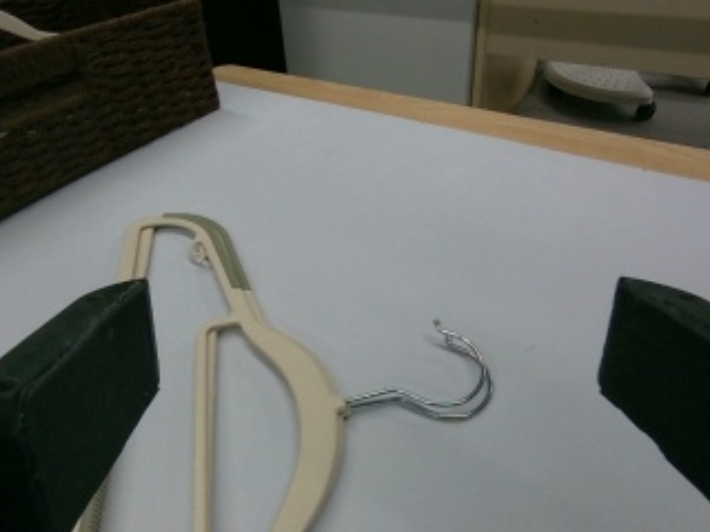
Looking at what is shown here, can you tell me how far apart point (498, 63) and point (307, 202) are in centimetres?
140.2

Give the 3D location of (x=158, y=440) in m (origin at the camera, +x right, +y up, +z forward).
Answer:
(-0.100, -0.089, 0.241)

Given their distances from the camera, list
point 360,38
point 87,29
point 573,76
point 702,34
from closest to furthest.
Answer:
point 87,29, point 702,34, point 360,38, point 573,76

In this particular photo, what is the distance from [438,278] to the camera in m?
0.32

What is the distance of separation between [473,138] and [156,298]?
0.31 meters

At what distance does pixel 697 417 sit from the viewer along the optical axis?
76 millimetres

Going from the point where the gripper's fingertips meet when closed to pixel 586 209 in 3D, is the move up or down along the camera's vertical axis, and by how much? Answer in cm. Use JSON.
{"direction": "up", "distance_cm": 4.8}

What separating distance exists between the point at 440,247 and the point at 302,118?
259 millimetres

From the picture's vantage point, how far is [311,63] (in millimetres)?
1699

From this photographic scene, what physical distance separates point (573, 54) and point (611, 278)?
1273mm

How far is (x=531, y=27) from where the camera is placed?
4.465 feet

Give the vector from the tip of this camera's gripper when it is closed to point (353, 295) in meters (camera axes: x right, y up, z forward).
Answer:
(-0.005, -0.013, 0.198)

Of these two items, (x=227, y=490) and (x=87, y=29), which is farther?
(x=87, y=29)

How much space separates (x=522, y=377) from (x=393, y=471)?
86 mm

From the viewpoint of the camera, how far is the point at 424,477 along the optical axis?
0.720 ft

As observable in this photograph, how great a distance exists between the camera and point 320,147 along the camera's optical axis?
46.6cm

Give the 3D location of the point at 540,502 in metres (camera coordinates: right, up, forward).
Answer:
(0.079, -0.101, 0.209)

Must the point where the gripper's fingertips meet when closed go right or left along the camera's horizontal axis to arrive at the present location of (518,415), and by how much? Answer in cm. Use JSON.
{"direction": "right", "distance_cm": 7.6}

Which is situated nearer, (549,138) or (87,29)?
(87,29)

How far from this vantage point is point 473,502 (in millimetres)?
210

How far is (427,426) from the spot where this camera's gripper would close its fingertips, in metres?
0.15

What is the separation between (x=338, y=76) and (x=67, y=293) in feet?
5.01

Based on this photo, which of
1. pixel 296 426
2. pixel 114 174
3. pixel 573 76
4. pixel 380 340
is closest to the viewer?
pixel 296 426

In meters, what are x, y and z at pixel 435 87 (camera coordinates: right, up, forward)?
(0.259, 0.576, 1.562)

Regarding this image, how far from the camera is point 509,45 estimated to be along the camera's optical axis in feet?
4.66

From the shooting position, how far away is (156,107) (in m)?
0.49
